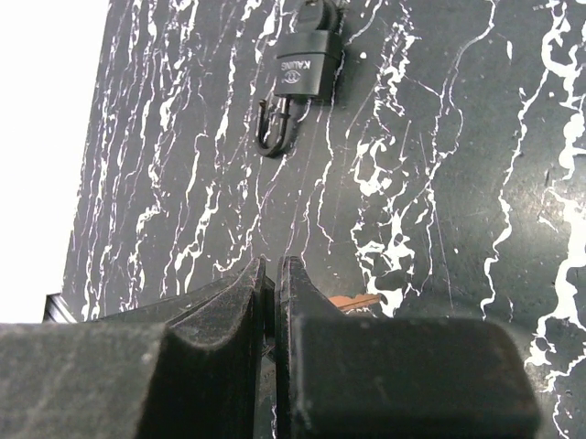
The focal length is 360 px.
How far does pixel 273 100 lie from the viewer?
337mm

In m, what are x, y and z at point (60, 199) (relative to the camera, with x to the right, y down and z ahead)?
(-0.421, -0.042, 0.646)

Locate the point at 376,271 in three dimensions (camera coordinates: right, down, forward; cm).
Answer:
(5.9, 3.5, 25.8)

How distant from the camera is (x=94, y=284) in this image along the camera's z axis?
567 mm

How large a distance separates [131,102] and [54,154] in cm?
21.0

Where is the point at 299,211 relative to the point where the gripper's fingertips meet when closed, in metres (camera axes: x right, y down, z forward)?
(0.013, -0.026, 0.158)

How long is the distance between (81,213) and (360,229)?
550 mm

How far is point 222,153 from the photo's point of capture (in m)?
0.38

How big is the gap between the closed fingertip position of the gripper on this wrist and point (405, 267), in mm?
128

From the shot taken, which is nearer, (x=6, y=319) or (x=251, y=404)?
(x=251, y=404)

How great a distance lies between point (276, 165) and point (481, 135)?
6.72 inches

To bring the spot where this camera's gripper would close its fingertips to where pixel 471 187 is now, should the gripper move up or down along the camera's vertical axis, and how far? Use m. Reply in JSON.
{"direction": "up", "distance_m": 0.038}

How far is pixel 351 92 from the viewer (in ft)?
0.93

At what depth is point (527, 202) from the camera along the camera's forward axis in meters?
0.20

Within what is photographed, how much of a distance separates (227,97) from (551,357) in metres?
0.35

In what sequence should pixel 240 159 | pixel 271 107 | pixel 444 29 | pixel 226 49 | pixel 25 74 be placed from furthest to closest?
pixel 25 74 → pixel 226 49 → pixel 240 159 → pixel 271 107 → pixel 444 29

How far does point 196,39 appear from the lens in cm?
42.7

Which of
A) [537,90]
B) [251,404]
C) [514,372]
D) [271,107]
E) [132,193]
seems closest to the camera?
[514,372]

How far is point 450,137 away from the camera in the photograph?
23.1cm

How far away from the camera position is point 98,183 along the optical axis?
0.58m

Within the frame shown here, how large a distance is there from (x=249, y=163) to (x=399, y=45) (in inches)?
6.58

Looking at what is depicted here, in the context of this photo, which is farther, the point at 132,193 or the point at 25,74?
the point at 25,74

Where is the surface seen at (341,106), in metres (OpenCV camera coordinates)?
(0.039, -0.093, 0.287)

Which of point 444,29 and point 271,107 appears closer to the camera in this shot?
point 444,29

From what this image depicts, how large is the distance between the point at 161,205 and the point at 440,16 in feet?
1.17

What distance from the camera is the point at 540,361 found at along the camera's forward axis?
0.19 meters

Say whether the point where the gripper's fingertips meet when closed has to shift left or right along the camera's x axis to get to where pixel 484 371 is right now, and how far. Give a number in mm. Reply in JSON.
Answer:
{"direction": "right", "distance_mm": 25}
